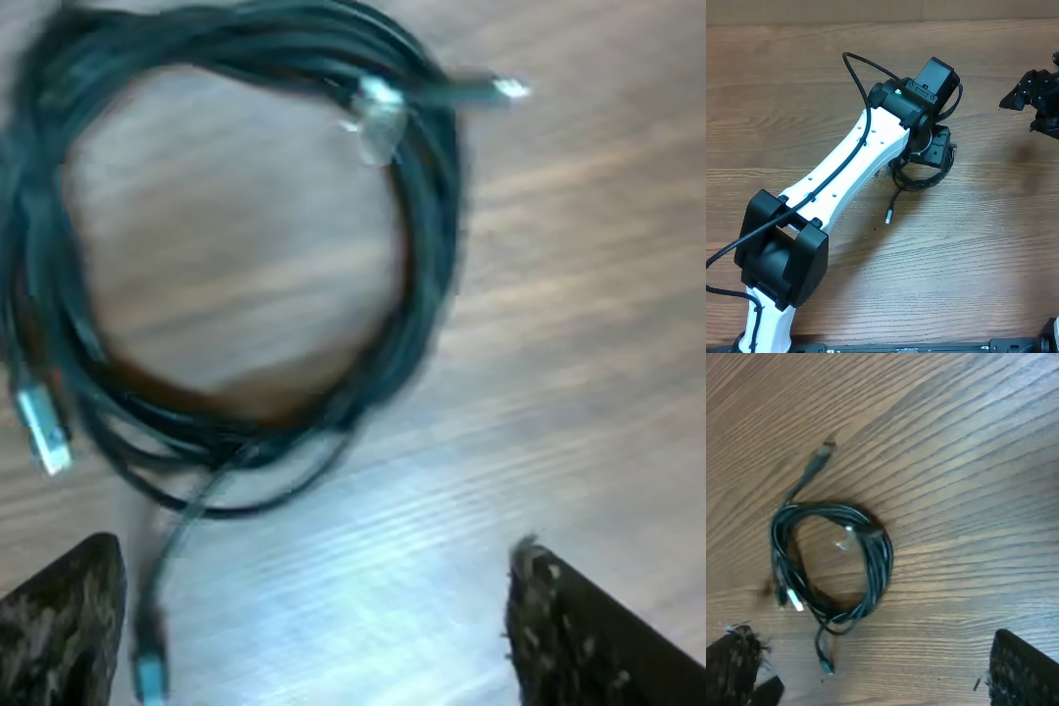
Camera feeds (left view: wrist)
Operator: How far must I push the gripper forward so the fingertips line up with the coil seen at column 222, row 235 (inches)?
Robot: 4.7 inches
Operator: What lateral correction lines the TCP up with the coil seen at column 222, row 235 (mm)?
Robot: 30 millimeters to the left
